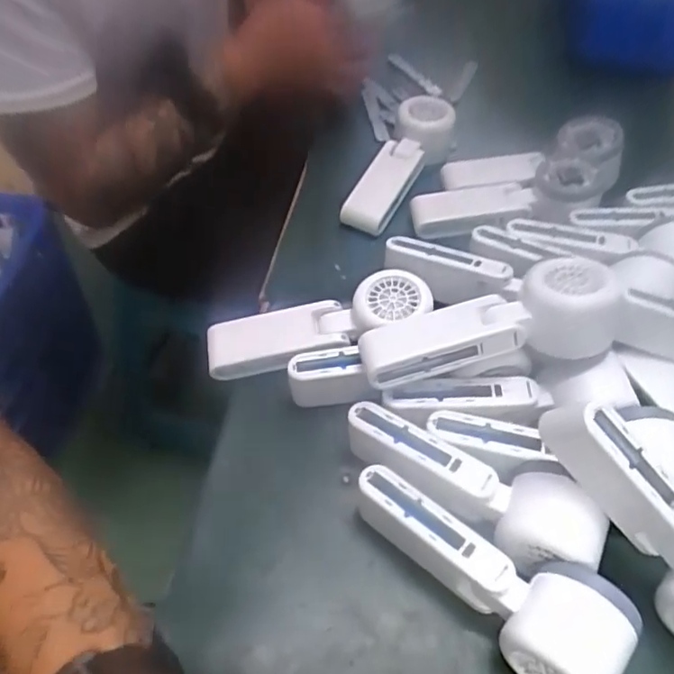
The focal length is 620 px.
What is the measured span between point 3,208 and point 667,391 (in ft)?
3.06

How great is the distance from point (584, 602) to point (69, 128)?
1.899 feet

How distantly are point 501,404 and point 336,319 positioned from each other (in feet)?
0.43

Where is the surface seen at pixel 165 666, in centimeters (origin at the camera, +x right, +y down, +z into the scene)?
(-7.5, 14.4, 27.3)

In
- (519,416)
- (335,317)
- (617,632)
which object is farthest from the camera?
(335,317)

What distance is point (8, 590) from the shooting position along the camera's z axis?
0.932 feet

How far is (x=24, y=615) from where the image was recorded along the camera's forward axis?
273 millimetres

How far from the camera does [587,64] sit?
3.087ft

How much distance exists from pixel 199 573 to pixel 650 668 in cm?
26.2

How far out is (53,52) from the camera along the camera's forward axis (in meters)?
0.47

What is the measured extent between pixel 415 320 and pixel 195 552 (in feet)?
0.67

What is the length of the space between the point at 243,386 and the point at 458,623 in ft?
0.69

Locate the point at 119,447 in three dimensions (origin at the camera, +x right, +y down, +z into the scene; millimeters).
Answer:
(-405, 205, 1160)

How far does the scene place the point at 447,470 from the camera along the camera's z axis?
0.38 m

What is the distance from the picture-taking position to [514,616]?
0.33 m

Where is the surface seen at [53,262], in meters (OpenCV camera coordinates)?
(-0.438, -0.115, 0.963)

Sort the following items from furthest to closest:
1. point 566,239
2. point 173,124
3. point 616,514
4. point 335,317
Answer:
point 173,124, point 566,239, point 335,317, point 616,514

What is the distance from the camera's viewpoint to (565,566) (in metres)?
0.34

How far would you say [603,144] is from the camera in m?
0.55

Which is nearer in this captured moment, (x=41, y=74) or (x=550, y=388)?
(x=550, y=388)

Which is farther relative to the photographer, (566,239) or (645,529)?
(566,239)

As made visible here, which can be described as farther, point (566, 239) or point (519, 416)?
point (566, 239)

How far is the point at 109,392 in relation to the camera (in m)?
1.10
